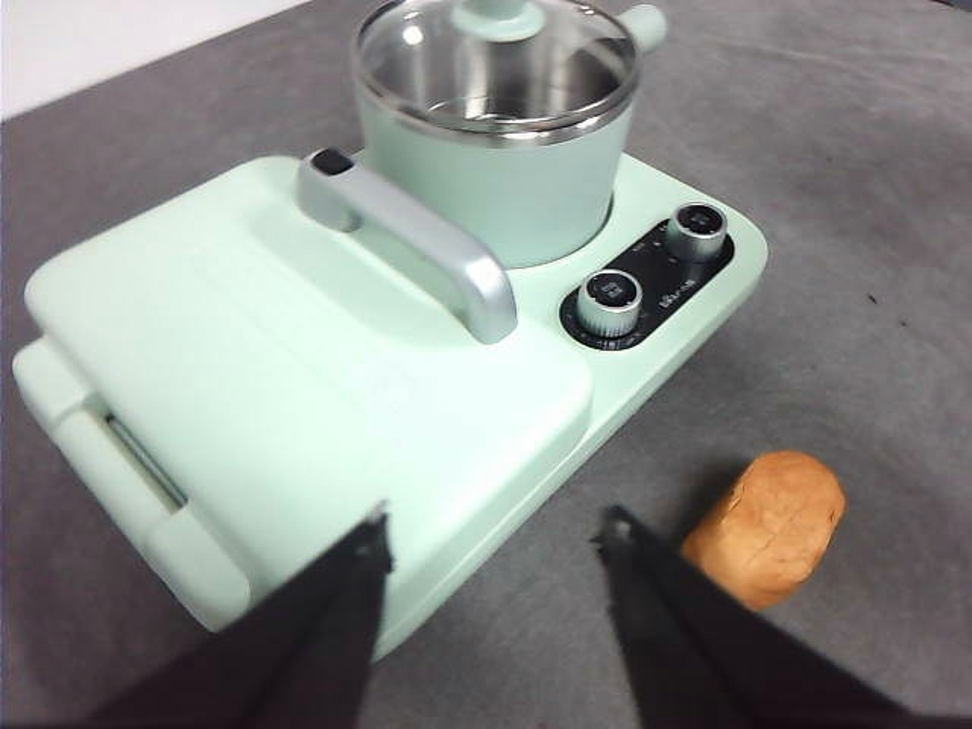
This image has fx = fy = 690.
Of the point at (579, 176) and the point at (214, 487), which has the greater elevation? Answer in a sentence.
It's the point at (579, 176).
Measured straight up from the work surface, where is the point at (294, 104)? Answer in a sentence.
Its height is 0 mm.
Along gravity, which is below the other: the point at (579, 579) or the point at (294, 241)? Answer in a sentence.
The point at (579, 579) is lower.
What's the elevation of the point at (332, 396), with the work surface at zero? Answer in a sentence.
It's 88 mm up.
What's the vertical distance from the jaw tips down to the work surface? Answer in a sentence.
The drop is 219 mm.
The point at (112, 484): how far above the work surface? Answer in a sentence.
It's 71 mm up.
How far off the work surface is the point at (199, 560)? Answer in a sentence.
Its height is 79 mm.
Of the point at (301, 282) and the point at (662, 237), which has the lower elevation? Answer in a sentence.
The point at (662, 237) is lower.
